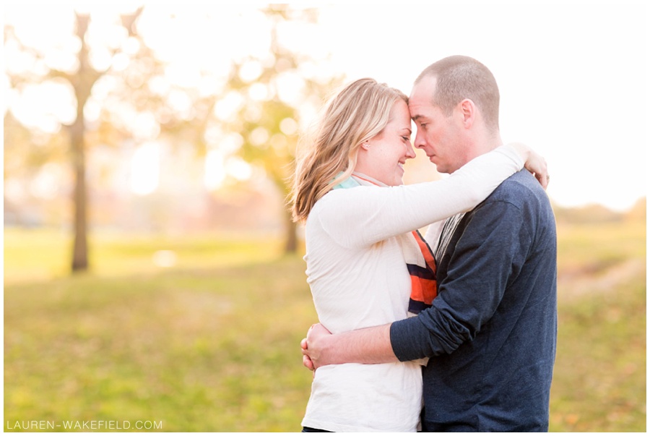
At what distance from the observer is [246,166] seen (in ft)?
72.9

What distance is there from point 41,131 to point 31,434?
12.6 m

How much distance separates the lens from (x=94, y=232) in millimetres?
45031

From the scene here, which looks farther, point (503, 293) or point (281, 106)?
point (281, 106)

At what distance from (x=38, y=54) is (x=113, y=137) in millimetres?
3371

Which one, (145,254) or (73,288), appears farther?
(145,254)

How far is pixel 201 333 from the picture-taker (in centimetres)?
1099

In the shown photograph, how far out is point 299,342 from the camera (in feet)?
33.0

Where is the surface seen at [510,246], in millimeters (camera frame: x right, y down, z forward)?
(659, 100, 2201)

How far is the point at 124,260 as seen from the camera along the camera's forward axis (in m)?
30.4

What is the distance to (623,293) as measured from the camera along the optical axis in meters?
10.9

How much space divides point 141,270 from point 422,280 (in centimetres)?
1832

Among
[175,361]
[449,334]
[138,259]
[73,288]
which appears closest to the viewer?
[449,334]

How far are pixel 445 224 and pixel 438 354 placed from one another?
0.70m

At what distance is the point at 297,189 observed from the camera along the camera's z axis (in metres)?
2.60

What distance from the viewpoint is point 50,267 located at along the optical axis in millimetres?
24000

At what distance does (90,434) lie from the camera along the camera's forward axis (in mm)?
6520

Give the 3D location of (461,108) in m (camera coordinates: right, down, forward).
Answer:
(0.57, -0.45, 2.56)

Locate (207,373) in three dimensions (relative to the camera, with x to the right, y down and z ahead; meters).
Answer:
(-1.66, 2.20, 8.76)

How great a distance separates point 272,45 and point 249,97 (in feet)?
4.96

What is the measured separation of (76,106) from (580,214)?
15645 mm

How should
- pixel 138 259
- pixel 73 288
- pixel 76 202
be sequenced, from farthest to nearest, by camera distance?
pixel 138 259 → pixel 76 202 → pixel 73 288

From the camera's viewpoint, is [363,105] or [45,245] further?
[45,245]
